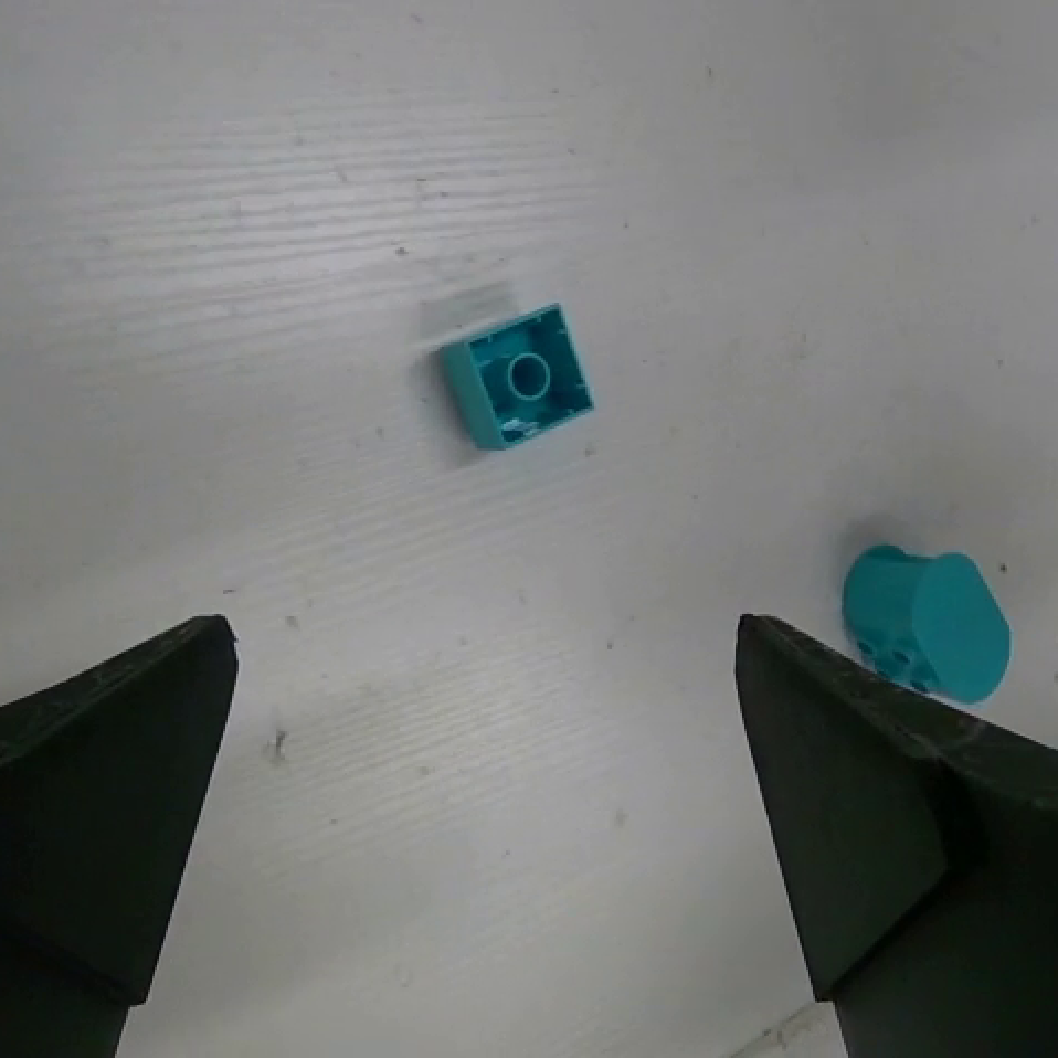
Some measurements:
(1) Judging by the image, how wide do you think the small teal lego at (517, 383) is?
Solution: ~3.6 cm
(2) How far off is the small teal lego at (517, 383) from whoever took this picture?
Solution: ~24.5 cm
